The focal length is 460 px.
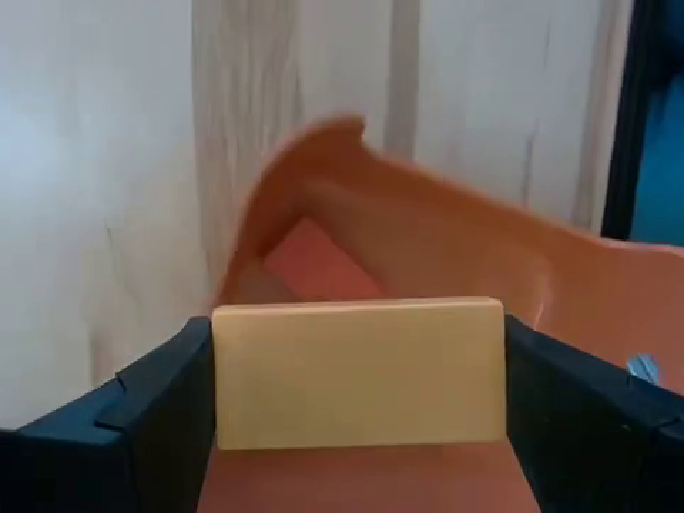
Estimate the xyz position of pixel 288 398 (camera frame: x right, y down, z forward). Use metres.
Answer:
(-0.011, 0.029, 0.092)

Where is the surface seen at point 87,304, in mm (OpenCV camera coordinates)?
(-107, 20, 187)

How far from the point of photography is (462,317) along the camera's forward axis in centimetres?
9.4

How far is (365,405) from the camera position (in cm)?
9.3

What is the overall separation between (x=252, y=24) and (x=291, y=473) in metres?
0.195

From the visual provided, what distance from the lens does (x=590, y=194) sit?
0.910 ft

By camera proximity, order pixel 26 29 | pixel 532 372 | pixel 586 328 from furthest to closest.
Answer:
pixel 586 328 → pixel 26 29 → pixel 532 372

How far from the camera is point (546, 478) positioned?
0.281ft

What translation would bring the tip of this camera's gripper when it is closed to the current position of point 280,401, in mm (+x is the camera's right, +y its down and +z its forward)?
(-15, 9, -18)

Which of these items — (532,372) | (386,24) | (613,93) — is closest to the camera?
(532,372)

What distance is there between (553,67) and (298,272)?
0.581ft

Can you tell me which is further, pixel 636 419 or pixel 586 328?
pixel 586 328

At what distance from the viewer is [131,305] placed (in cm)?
19.3

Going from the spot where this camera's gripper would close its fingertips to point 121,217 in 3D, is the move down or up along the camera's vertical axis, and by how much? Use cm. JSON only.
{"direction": "up", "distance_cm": 3.6}

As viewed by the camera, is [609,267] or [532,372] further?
[609,267]

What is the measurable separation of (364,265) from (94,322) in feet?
0.407

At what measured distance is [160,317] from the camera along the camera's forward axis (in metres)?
0.198

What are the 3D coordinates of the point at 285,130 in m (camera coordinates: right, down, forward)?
(-0.026, -0.057, 0.206)

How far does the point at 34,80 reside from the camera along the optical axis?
6.62 inches

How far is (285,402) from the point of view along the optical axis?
0.092m

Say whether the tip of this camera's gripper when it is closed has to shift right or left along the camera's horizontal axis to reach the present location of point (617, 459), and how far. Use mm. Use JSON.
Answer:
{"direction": "right", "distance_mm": 37}

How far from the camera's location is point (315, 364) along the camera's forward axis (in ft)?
0.304

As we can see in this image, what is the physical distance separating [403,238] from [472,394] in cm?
14.5

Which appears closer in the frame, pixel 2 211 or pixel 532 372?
pixel 532 372

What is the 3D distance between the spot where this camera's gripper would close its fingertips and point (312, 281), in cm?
10.3

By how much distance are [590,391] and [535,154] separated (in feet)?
0.692

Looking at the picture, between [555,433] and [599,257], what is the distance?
0.568 ft
